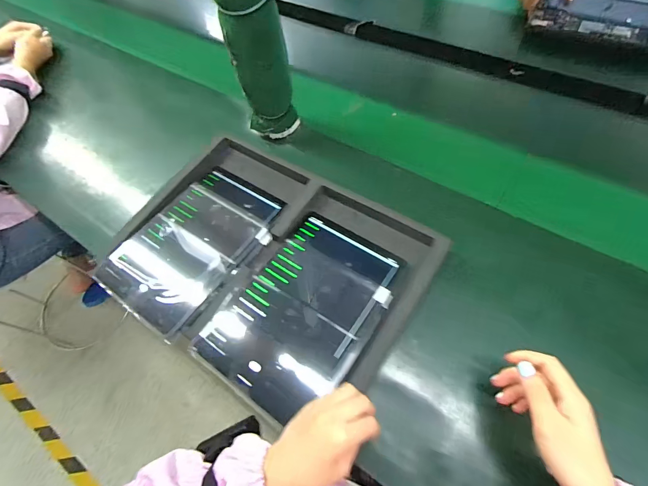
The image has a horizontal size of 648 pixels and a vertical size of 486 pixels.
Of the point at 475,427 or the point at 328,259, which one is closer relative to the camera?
the point at 475,427

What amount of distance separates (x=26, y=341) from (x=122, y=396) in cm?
44.2

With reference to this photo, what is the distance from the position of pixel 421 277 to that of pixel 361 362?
13.2 centimetres

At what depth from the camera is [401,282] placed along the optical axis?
0.44 m

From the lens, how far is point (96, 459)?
3.624ft

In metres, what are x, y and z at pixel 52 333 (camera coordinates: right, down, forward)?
(-1.080, 0.361, 1.340)

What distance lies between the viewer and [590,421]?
288 millimetres

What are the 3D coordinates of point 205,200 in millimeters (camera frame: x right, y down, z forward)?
(-187, -67, 533)

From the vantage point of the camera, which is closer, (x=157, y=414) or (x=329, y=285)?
(x=329, y=285)

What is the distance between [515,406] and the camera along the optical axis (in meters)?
0.35

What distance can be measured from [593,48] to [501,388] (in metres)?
0.71

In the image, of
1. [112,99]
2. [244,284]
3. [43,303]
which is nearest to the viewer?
[244,284]

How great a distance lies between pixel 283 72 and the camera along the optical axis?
0.52 m

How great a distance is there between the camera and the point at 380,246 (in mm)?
474

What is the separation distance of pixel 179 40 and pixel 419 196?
0.94m

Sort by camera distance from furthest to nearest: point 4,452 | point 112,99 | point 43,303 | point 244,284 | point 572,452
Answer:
point 43,303 → point 4,452 → point 112,99 → point 244,284 → point 572,452

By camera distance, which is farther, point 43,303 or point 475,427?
point 43,303

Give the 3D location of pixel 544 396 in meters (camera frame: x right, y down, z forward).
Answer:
(0.197, 0.137, 0.301)

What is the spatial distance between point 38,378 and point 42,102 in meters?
1.04

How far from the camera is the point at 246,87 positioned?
0.52 m

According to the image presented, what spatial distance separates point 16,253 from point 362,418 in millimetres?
984

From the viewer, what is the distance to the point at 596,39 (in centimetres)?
64.1

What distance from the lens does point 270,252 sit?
1.592ft
